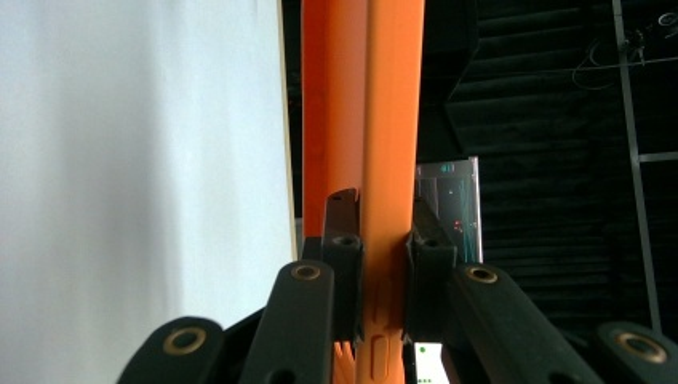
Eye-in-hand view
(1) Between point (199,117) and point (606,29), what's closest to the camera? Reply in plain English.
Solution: The closer one is point (199,117).
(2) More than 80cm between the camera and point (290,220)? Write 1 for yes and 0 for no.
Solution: 0
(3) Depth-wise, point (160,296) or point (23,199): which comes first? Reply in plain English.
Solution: Point (23,199).
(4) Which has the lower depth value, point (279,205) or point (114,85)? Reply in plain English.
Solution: That's point (114,85).
